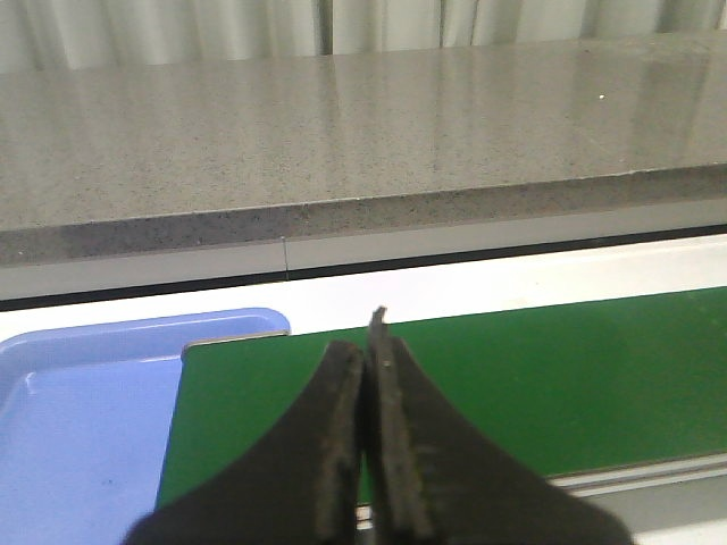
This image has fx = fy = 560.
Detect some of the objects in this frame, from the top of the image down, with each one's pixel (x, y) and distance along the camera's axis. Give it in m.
green board: [567, 388]; 0.376 m
blue plastic tray: [85, 412]; 0.460 m

